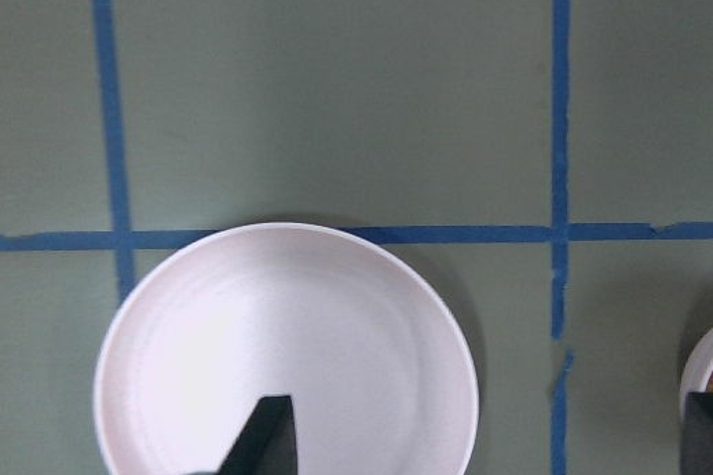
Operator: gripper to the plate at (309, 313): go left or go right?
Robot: Left
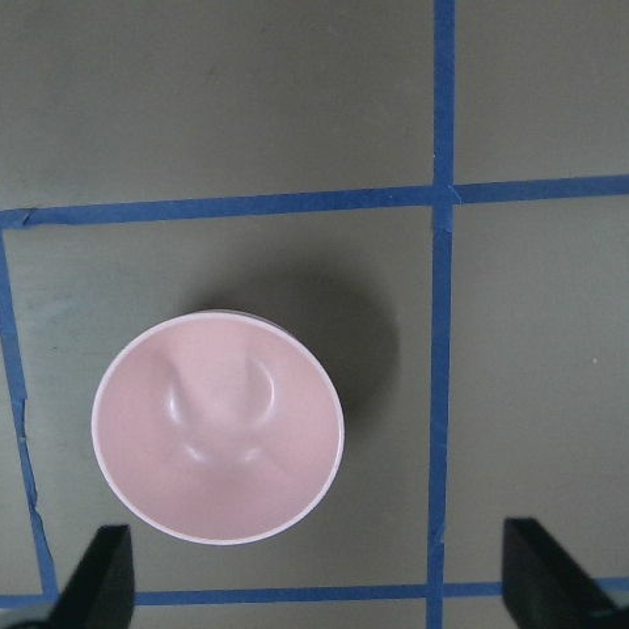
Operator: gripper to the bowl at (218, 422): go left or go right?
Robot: Left
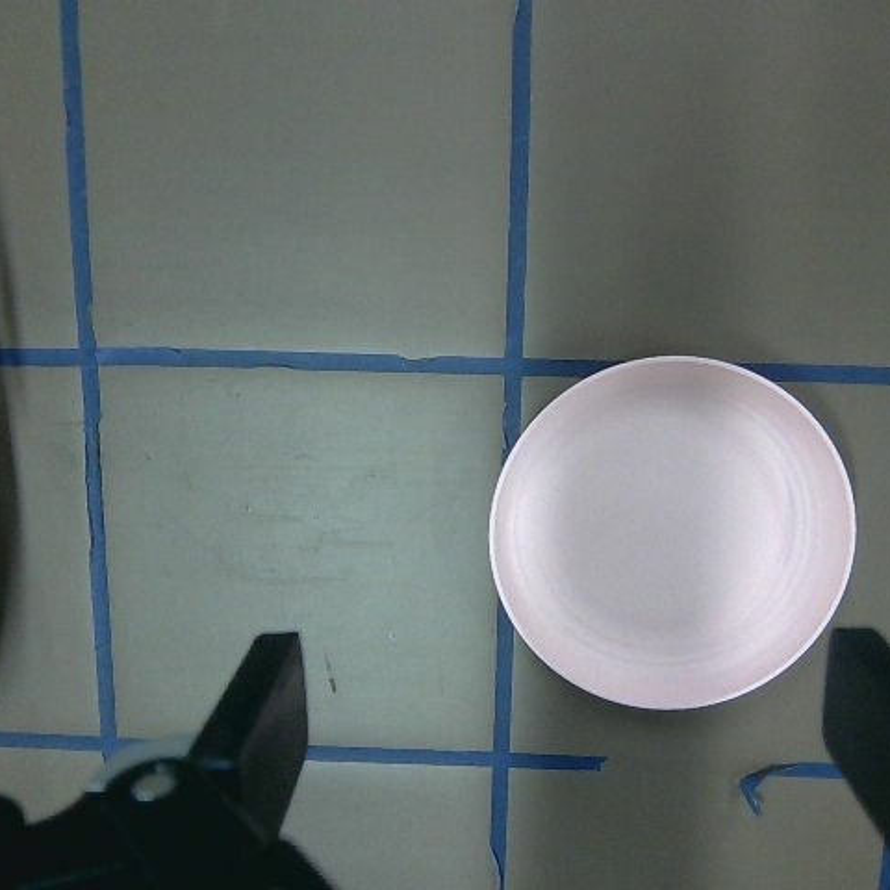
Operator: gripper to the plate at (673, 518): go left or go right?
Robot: Right
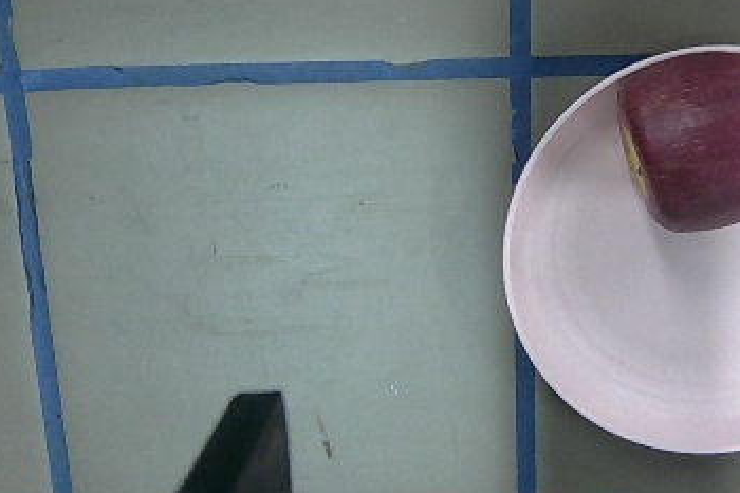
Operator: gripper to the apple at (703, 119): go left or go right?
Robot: Right
